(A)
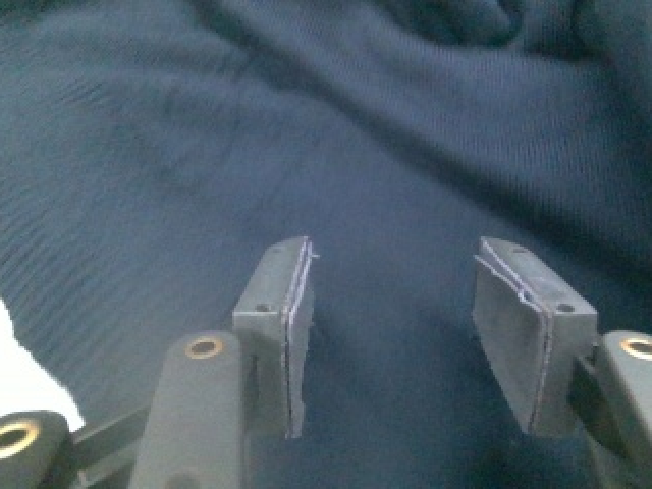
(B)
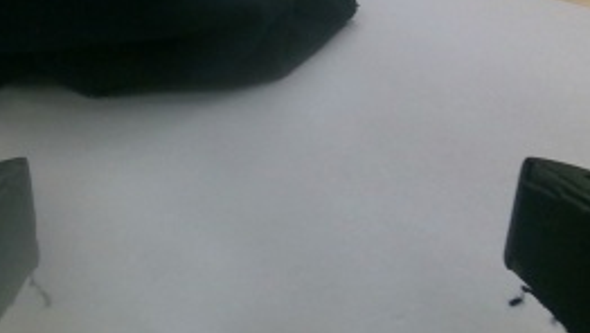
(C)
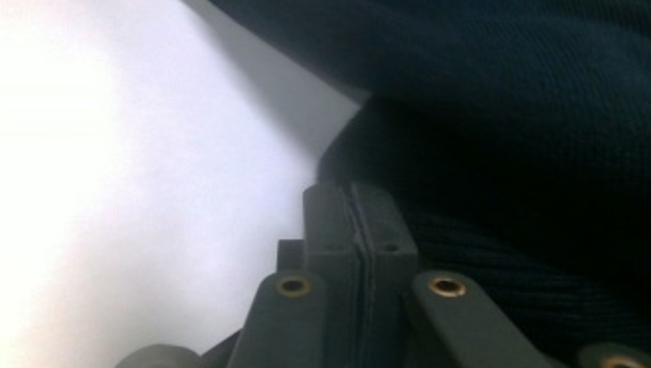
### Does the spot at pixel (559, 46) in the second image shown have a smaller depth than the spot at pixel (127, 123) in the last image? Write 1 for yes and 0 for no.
0

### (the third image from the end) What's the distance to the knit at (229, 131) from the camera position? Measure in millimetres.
Approx. 175 mm

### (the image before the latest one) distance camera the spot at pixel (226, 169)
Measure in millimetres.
Approx. 198 mm

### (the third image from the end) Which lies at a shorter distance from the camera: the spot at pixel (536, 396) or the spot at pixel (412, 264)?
The spot at pixel (536, 396)

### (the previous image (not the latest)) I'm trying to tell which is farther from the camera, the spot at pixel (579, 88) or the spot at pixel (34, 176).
The spot at pixel (579, 88)

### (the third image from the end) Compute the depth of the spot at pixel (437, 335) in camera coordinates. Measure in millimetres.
Approx. 129 mm

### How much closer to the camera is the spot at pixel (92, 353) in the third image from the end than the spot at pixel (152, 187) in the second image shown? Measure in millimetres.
59 mm

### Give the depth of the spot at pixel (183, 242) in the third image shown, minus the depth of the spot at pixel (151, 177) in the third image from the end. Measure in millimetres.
-39 mm

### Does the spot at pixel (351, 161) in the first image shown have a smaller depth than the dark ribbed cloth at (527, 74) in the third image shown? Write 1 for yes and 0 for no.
0

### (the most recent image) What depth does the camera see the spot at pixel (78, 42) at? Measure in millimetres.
Approx. 168 mm

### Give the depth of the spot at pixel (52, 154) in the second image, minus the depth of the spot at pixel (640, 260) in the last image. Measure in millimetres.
99 mm

